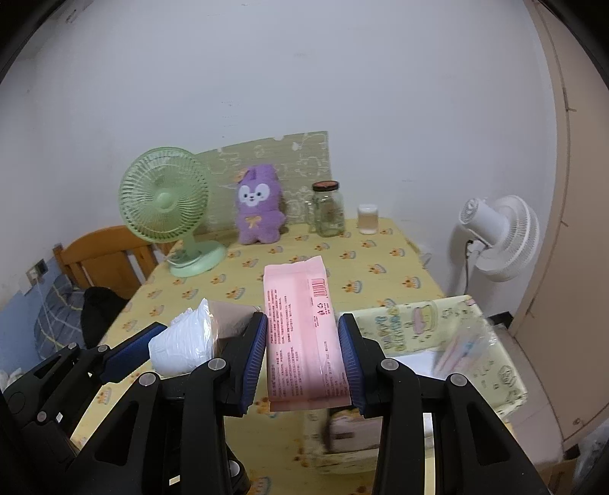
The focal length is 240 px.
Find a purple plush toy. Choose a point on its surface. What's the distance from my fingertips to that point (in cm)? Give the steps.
Where the fingertips would meet: pixel (304, 325), depth: about 12.9 cm
Purple plush toy: pixel (259, 205), depth: about 60.0 cm
Ahead = object depth - fingertip depth = 60.0 - 12.9 = 47.1 cm
Right of the fingertips: about -11.5 cm
Down from the fingertips: about -18.2 cm
Straight-line distance = sqrt(ahead^2 + right^2 + down^2) = sqrt(47.1^2 + (-11.5)^2 + (-18.2)^2) = 51.8 cm
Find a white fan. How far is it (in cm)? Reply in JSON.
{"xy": [499, 236], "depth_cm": 51.0}
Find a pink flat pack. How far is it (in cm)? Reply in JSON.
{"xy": [301, 335], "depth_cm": 11.4}
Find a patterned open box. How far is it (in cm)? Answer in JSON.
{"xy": [438, 335], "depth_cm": 24.6}
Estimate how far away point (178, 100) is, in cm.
51.7
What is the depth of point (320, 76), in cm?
49.9
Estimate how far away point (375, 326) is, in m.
0.241
